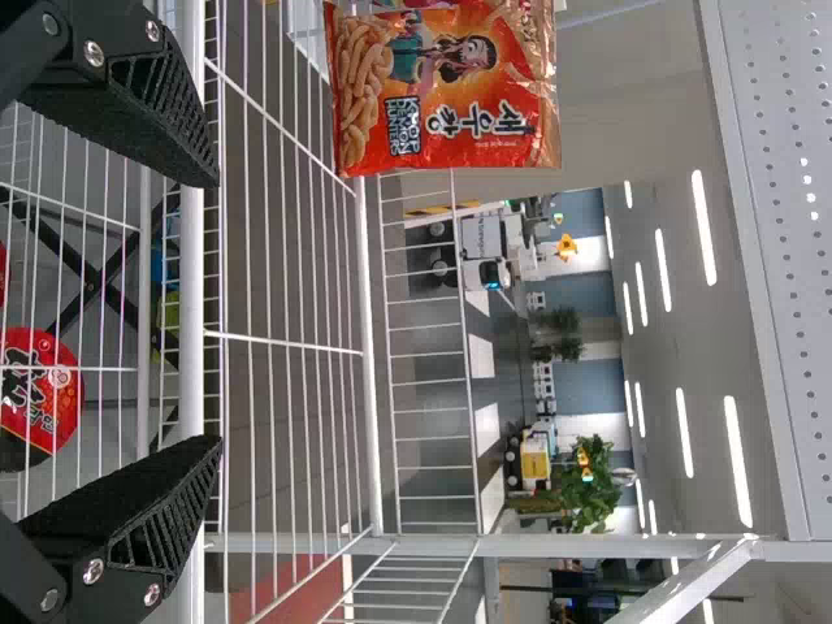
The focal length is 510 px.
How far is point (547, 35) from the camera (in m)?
0.466
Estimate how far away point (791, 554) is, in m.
0.391
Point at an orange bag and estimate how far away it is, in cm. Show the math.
Pixel: (449, 83)
Endpoints: (333, 88), (553, 80)
Size in pixels = √((553 − 333)² + (88 − 80)²) = 220 px
Physical size ≈ 20.3 cm
Depth = focal length × physical size ÷ size in pixels = 510 × 20.3 ÷ 220 = 47.1 cm
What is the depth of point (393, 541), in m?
0.456
